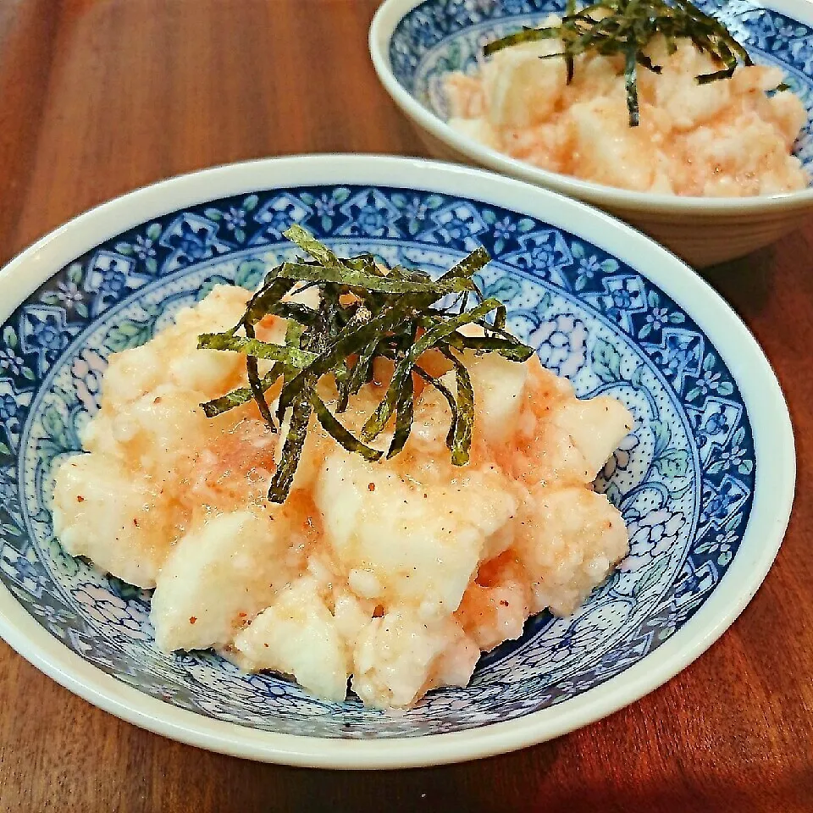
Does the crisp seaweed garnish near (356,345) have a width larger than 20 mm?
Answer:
Yep
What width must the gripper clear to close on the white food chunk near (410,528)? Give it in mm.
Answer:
I'd put it at 25 mm.
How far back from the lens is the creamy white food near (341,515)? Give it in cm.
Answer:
The camera is 19.4 cm from the creamy white food near (341,515).
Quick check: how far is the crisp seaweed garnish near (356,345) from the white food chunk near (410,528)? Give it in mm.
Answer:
Roughly 34 mm.
